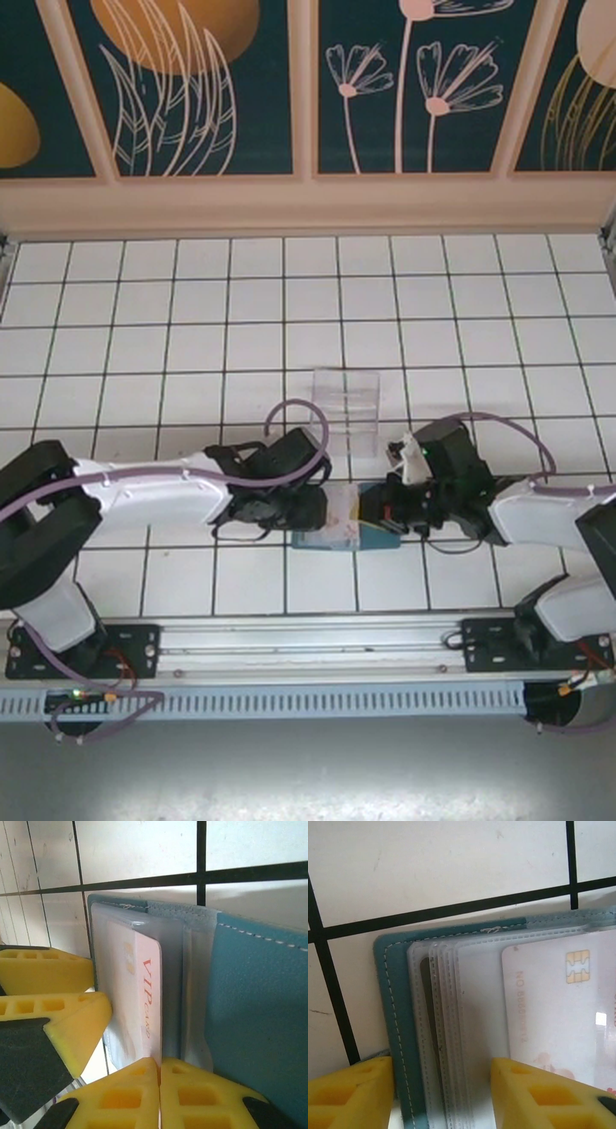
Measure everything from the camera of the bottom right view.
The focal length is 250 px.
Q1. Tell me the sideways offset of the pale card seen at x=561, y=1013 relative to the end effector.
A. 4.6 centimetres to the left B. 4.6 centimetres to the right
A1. B. 4.6 centimetres to the right

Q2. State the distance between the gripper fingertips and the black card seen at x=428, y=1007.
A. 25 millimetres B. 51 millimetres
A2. A. 25 millimetres

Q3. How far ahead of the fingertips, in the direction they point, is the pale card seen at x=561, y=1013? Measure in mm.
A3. 12 millimetres.

